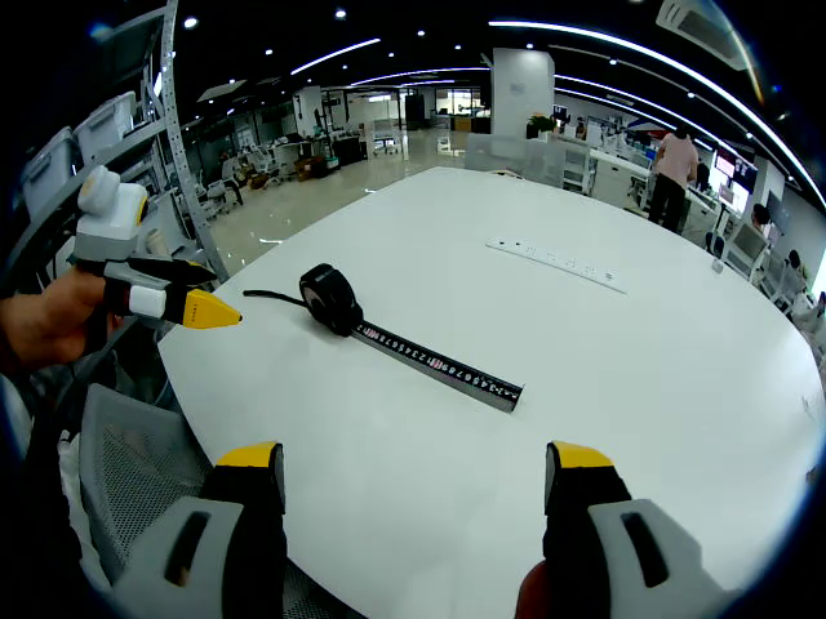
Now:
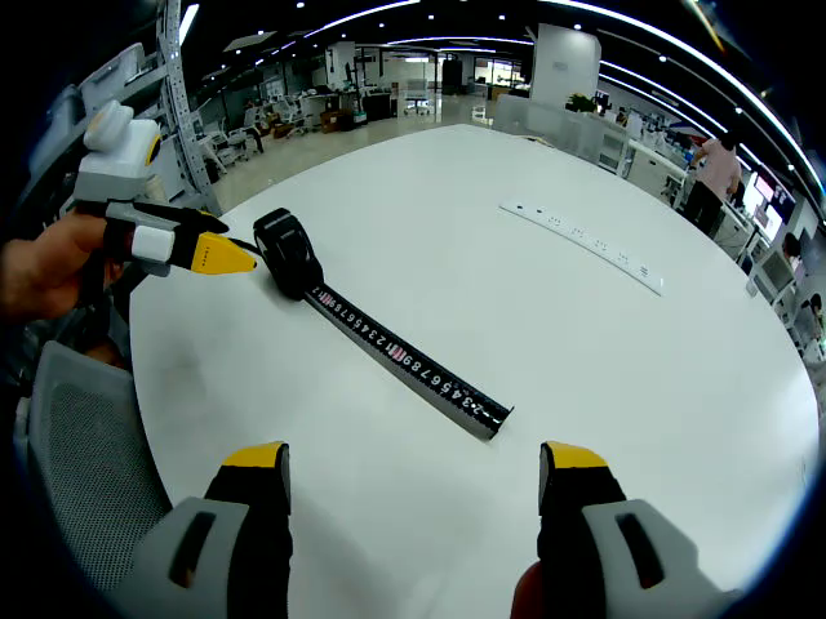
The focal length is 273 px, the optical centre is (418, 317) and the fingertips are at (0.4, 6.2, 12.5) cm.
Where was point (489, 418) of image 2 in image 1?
[509, 395]
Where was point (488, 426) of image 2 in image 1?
[510, 400]
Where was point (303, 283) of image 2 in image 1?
[351, 323]
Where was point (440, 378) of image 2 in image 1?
[471, 375]
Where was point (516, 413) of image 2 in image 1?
[528, 389]
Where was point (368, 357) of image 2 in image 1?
[414, 371]
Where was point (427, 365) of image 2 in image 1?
[460, 368]
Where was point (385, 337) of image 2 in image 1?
[425, 354]
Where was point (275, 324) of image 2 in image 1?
[328, 357]
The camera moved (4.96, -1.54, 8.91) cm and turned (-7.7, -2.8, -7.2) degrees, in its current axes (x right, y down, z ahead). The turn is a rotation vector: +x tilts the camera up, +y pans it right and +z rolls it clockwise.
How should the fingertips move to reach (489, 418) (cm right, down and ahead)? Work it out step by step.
Same point in image 1: (509, 395)
Lens distortion: small
Corrected for the turn = (509, 395) rotated by (7.7, 2.8, 7.2) degrees = (513, 369)
Shift in y = 369 - 418 = -49 px
Pixels from centre = 369 - 317 = 52 px
Depth = (focal length · move down - pixels from centre · move ahead) / shift = (273 · (-1.54) - 52 · 8.91) / (-49) = (-420.42 - 463.32) / (-49) = -883.74 / (-49) = 18.0 cm
Right of the camera ≈ 5.0 cm
Down from the camera ≈ 7.2 cm
Offset = (right, down, depth) - fingertips = (5.0, 7.2, 18.0) - (0.4, 6.2, 12.5) = (4.6, 1.0, 5.5) cm
Between the fingers? no
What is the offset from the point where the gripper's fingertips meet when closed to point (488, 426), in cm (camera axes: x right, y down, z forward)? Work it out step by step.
Same point in image 1: (510, 400)
Lens distortion: small
Corrected for the turn = (510, 400) rotated by (7.7, 2.8, 7.2) degrees = (513, 374)
Shift in y = 374 - 426 = -52 px
Pixels from centre = 374 - 317 = 57 px
Depth = (focal length · move down - pixels from centre · move ahead) / shift = (273 · (-1.54) - 57 · 8.91) / (-52) = (-420.42 - 507.87) / (-52) = -928.29 / (-52) = 17.9 cm
Right of the camera ≈ 4.9 cm
Down from the camera ≈ 7.7 cm
Offset = (right, down, depth) - fingertips = (4.9, 7.7, 17.9) - (0.4, 6.2, 12.5) = (4.5, 1.5, 5.4) cm
Between the fingers? no
